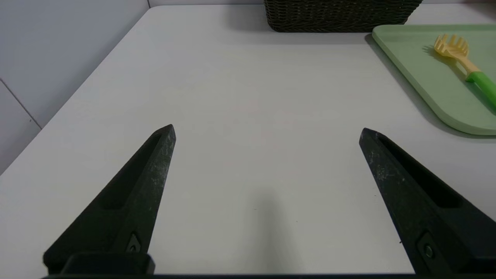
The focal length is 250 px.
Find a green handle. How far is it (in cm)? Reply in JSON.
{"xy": [477, 78], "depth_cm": 29.7}
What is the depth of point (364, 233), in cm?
17.9
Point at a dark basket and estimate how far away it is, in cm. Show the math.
Position in the image: (295, 16)
Opposite edges: (267, 16), (408, 16)
Apparent span = 408 - 267 = 141 px
Physical span: about 23.5 cm
Distance = focal length * physical span / apparent span = 250 * 23.5 / 141 = 41.7 cm
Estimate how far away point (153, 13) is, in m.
0.526
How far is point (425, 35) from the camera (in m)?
0.417
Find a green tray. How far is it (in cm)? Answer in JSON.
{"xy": [457, 101], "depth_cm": 28.5}
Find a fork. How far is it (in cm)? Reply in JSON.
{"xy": [453, 49], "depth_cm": 35.4}
